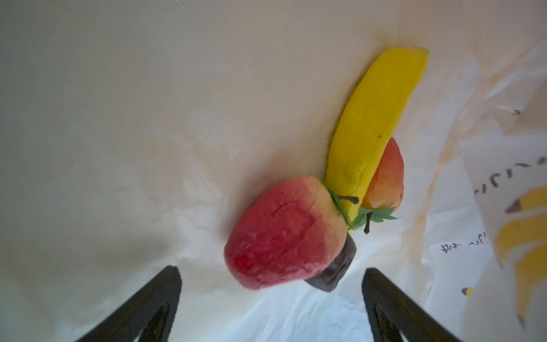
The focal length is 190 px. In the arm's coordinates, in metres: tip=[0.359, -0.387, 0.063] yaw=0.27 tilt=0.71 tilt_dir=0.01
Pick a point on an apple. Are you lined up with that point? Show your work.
Apple: pixel (284, 234)
Going straight down, the gripper lands at: (272, 277)
Gap right in the image ~ 0.013 m
Gap up in the image ~ 0.016 m
Image right, in the arm's axes = (cos(yaw), sin(yaw)) = (cos(0.27), sin(0.27)) = (0.964, 0.267)
Image up, in the arm's axes = (-sin(yaw), cos(yaw)) = (-0.267, 0.964)
Move = gap right * image right + gap up * image up = 0.013 * (0.964, 0.267) + 0.016 * (-0.267, 0.964) = (0.008, 0.019) m
New position = tip + move = (0.359, -0.387) + (0.008, 0.019) = (0.367, -0.368) m
Length of the move = sqrt(0.008**2 + 0.019**2) = 0.021 m
Lined up (within 0.02 m)? 0.021 >= 0.02, so no
